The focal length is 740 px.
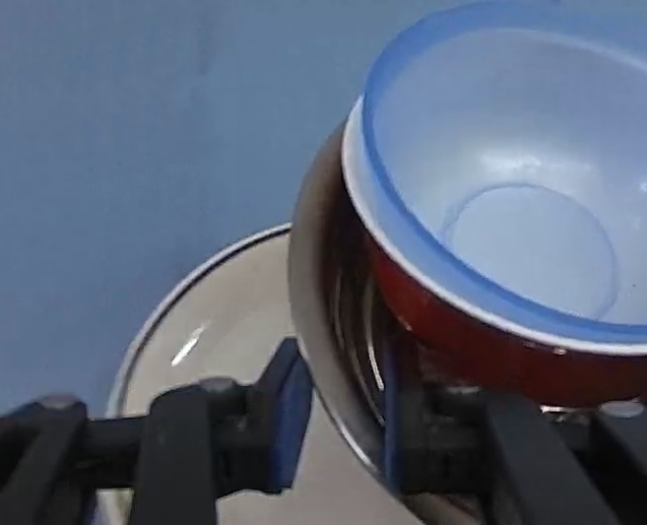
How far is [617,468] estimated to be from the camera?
0.085 m

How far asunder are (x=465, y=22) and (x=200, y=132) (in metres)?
0.210

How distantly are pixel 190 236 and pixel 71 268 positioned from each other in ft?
0.181

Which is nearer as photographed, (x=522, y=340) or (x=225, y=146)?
(x=522, y=340)

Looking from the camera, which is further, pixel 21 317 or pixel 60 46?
pixel 60 46

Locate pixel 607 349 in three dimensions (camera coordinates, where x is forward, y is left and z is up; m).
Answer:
(0.123, -0.050, -0.016)

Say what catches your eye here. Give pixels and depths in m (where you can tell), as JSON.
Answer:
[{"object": "red bowl", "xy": [464, 338]}, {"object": "white plate", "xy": [198, 328], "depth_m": 0.254}, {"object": "pale blue plastic bowl", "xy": [562, 161], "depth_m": 0.180}, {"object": "steel bowl", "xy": [311, 269]}]

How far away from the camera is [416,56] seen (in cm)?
17.0

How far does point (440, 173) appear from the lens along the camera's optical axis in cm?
17.1

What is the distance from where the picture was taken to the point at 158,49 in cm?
40.0

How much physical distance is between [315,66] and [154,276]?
16.9cm

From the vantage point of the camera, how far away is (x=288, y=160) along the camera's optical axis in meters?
0.361

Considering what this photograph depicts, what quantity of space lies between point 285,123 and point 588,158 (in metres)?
0.221

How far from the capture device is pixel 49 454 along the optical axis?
8.2cm

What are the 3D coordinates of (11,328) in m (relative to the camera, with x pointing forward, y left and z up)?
(0.282, 0.128, -0.029)

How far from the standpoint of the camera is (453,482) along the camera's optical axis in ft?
0.330

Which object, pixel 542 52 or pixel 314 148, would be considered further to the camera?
pixel 314 148

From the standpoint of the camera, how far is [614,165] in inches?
7.03
